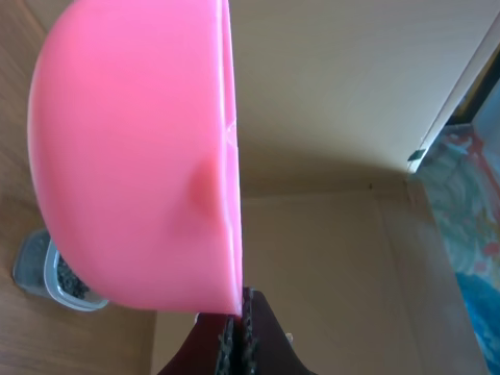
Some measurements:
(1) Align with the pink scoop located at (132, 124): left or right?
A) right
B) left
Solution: B
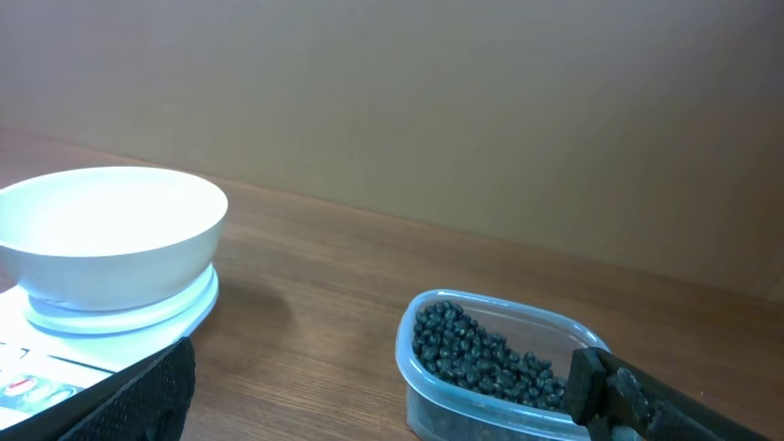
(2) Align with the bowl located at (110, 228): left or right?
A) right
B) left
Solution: B
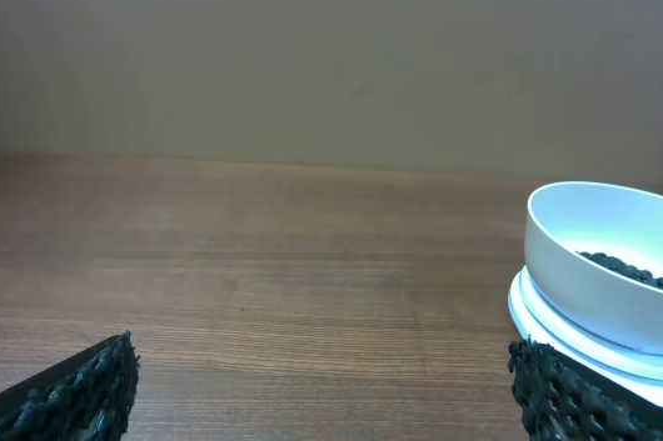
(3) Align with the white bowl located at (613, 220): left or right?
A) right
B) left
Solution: A
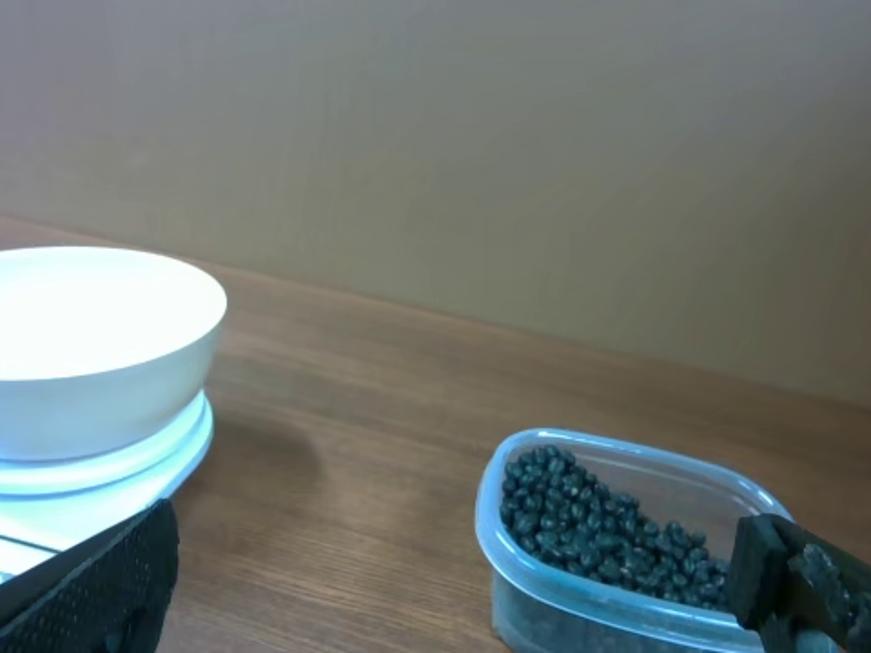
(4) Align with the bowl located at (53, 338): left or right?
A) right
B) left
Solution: B
